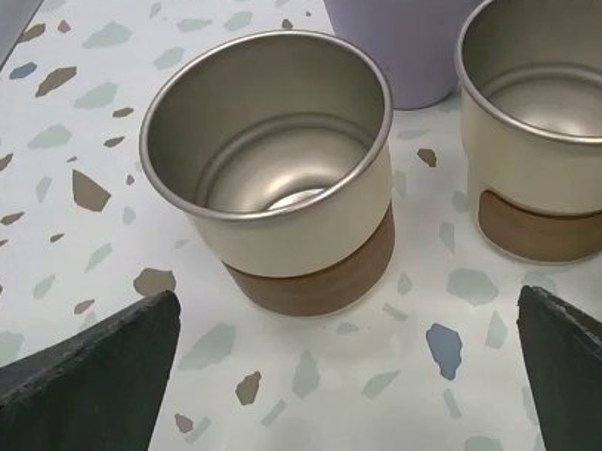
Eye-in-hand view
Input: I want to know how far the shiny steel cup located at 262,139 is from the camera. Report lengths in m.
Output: 0.228
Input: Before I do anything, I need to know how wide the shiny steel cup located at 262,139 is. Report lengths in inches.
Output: 2.9
